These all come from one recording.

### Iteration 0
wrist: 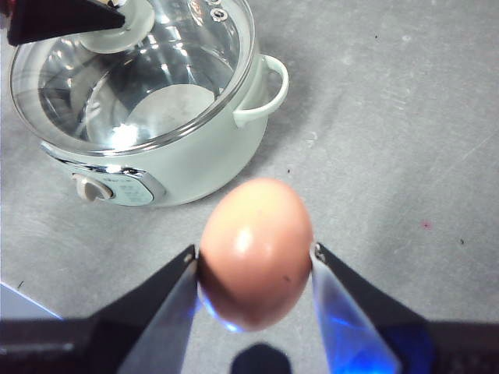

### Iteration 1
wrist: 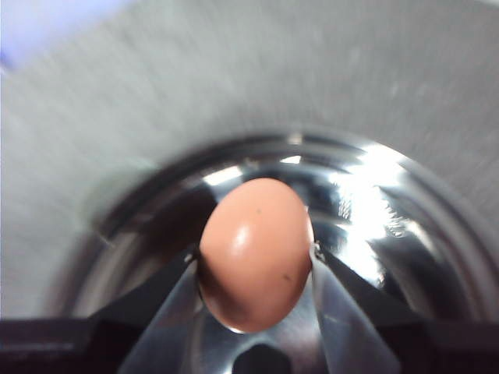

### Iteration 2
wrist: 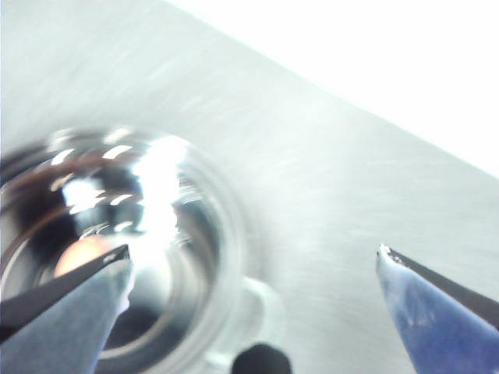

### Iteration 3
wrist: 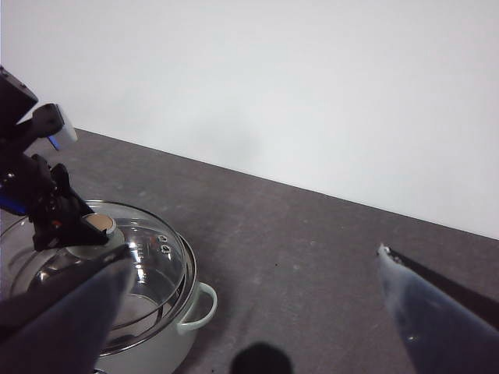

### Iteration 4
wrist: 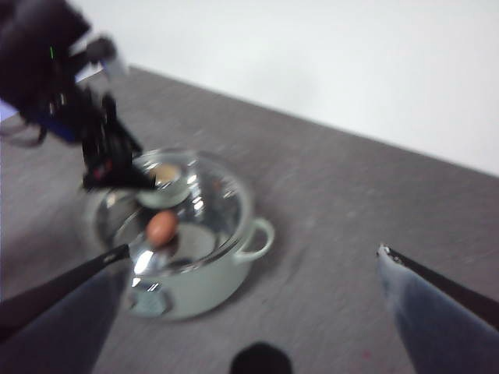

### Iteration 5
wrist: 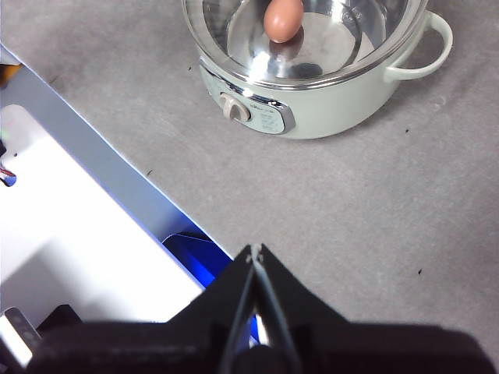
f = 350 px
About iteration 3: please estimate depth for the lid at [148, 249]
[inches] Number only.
21.6

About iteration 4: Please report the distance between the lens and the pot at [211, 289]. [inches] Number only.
18.4

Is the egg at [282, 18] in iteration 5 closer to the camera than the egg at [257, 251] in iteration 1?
No

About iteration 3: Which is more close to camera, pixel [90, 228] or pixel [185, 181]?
pixel [90, 228]

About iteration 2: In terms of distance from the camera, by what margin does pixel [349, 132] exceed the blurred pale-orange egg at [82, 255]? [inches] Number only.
11.7

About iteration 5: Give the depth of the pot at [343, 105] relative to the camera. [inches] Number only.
13.7

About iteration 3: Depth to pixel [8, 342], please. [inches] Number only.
2.8

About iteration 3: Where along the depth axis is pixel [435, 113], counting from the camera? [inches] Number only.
28.0

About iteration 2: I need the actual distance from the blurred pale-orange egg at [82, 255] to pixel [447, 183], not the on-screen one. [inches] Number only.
21.9

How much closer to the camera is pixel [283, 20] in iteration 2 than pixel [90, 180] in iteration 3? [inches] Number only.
8.9

